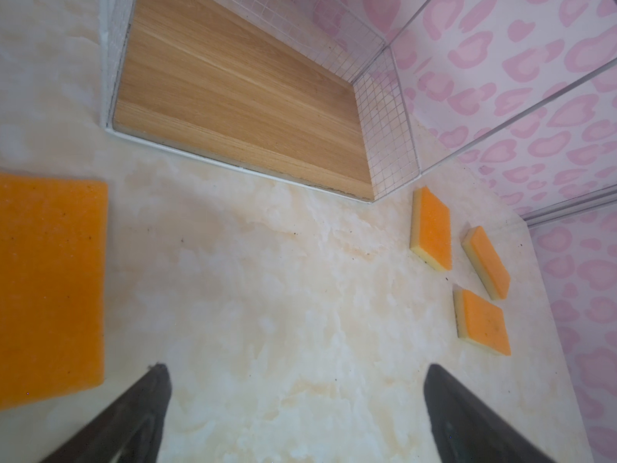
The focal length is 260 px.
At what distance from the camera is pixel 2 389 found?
11.4cm

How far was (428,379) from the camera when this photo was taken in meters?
0.094

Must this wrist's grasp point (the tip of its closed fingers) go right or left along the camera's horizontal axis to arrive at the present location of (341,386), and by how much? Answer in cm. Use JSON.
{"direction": "right", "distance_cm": 3.6}

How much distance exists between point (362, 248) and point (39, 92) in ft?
1.047

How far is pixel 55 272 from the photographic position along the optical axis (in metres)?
0.138

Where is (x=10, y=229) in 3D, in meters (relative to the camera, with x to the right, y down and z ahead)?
(-0.162, -0.001, 0.131)

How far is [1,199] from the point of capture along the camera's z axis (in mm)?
132

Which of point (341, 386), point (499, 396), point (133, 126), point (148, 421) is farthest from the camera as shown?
point (499, 396)

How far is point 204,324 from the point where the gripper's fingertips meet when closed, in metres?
0.123

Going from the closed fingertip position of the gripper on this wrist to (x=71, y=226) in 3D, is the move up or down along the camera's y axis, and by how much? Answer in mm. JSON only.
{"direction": "up", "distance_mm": 54}

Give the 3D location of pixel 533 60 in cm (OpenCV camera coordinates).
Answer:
(40.0, -28.5, 48.4)

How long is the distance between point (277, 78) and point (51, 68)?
0.207 metres

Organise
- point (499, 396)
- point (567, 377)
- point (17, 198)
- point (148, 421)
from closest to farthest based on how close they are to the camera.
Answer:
point (148, 421) → point (17, 198) → point (499, 396) → point (567, 377)

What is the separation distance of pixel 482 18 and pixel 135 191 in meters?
0.570

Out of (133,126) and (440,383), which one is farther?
(133,126)

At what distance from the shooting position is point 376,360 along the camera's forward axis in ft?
0.926

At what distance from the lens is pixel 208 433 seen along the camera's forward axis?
173 millimetres

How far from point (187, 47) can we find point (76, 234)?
0.642 ft

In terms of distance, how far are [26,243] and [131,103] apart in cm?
11.9

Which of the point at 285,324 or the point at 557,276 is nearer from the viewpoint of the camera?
the point at 285,324

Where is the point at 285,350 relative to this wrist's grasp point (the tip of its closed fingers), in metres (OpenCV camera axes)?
(-0.014, 0.046, 0.131)

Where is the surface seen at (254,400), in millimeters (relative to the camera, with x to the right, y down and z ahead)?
(-42, 121, 197)

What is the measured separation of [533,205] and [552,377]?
447mm

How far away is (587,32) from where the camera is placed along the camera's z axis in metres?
0.446

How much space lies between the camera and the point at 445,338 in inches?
14.60

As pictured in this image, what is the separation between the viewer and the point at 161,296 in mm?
181

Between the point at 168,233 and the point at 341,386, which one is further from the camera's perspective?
the point at 341,386
